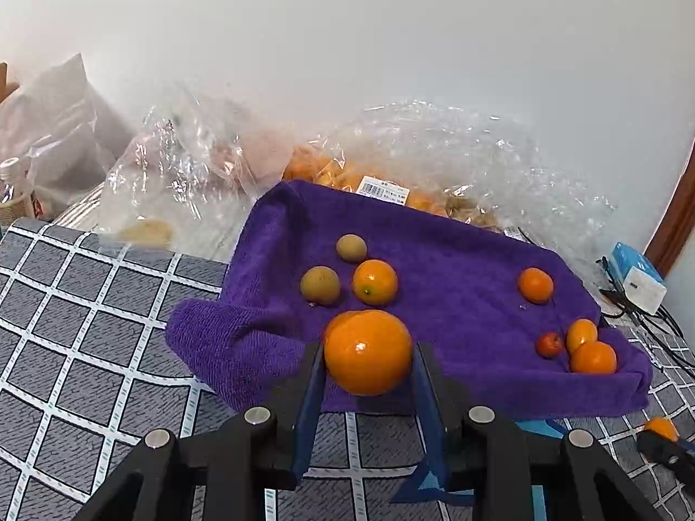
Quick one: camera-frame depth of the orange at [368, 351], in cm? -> Around 10.6 centimeters.
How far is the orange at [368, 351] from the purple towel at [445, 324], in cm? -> Estimated: 16.3 centimeters.
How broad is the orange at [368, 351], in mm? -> Best guess: 30 millimeters.
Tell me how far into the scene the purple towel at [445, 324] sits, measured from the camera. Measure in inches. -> 10.1 inches or so.
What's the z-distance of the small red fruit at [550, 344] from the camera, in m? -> Estimated at 0.247 meters.
